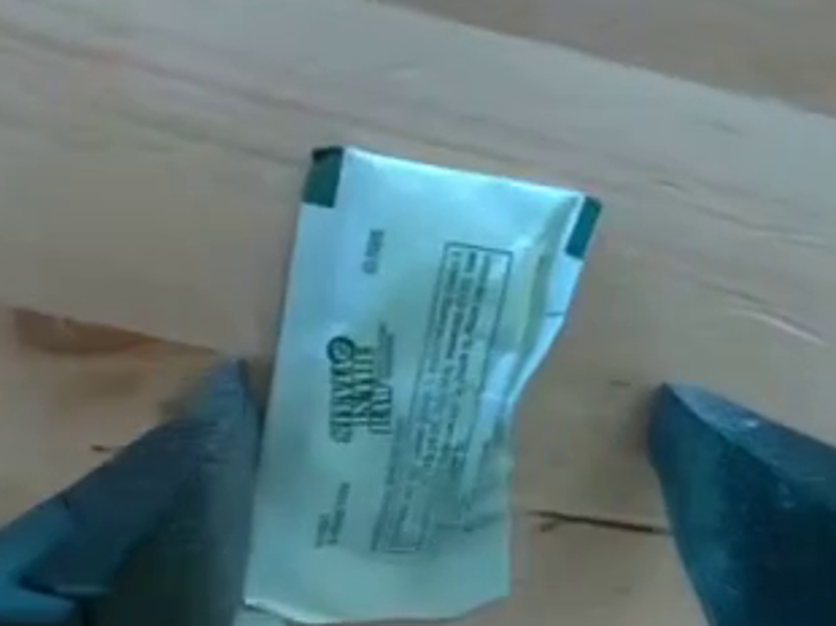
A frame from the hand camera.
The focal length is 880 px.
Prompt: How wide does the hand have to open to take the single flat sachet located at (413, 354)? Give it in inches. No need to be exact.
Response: about 1 inch

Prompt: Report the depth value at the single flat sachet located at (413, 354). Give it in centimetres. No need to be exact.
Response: about 10 centimetres

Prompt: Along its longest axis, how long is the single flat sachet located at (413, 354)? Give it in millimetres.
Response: about 55 millimetres

